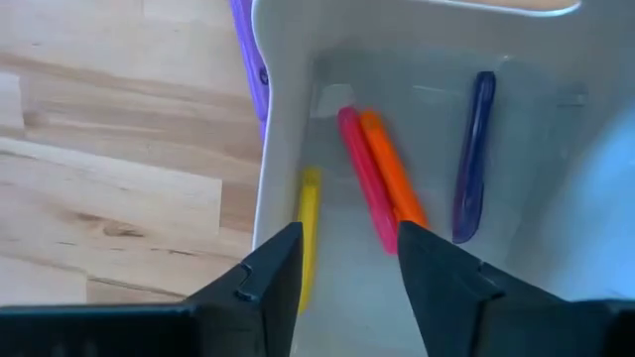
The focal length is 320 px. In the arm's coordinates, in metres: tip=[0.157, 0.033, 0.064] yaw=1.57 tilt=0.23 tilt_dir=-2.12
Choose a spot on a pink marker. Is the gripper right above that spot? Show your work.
Pink marker: at (371, 182)
Going straight down, the gripper lands at: (368, 180)
Gap right in the picture ≈ 0.001 m
Gap up in the picture ≈ -0.001 m
Picture right, in the arm's axes = (cos(yaw), sin(yaw)) = (cos(1.57), sin(1.57)) = (0.001, 1.000)
Picture up, in the arm's axes = (-sin(yaw), cos(yaw)) = (-1.000, 0.001)
Move = gap right × picture right + gap up × picture up = 0.001 × (0.001, 1.000) + (-0.001) × (-1.000, 0.001) = (0.001, 0.001) m
Target = tip + move = (0.157, 0.033) + (0.001, 0.001) = (0.158, 0.034) m
Length of the move = √(0.001² + 0.001²) = 0.001 m
Lined up (within 0.02 m)? 0.001 < 0.02, so yes
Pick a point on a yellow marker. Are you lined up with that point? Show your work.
Yellow marker: at (312, 175)
Going straight down, the gripper lands at: (368, 180)
Gap right in the picture ≈ -0.034 m
Gap up in the picture ≈ 0.001 m
Picture right, in the arm's axes = (cos(yaw), sin(yaw)) = (cos(1.57), sin(1.57)) = (0.001, 1.000)
Picture up, in the arm's axes = (-sin(yaw), cos(yaw)) = (-1.000, 0.001)
Move = gap right × picture right + gap up × picture up = -0.034 × (0.001, 1.000) + 0.001 × (-1.000, 0.001) = (-0.001, -0.034) m
Target = tip + move = (0.157, 0.033) + (-0.001, -0.034) = (0.156, -0.001) m
Length of the move = √((-0.001)² + (-0.034)²) = 0.034 m
Lined up (within 0.02 m)? 0.034 ≥ 0.02, so no
